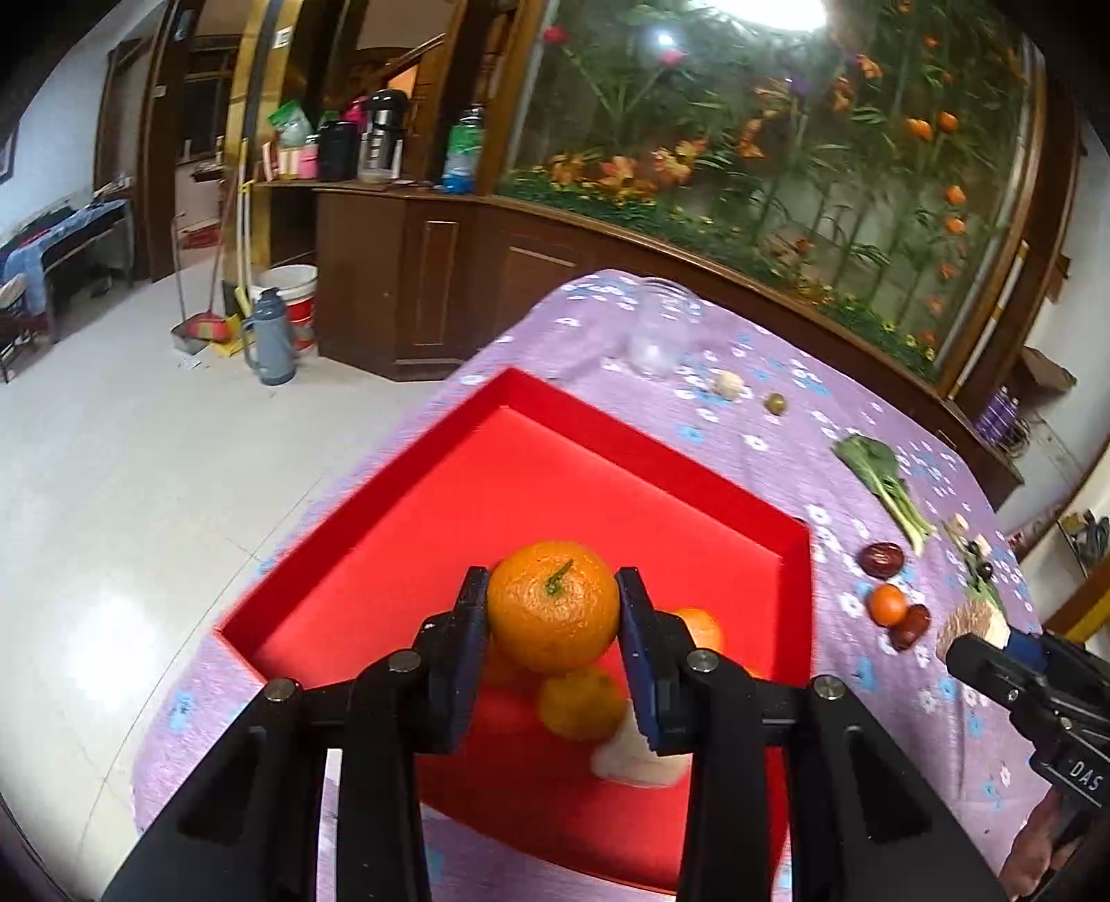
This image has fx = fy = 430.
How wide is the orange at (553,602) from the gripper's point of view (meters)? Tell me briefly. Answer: The width of the orange at (553,602) is 0.033 m.
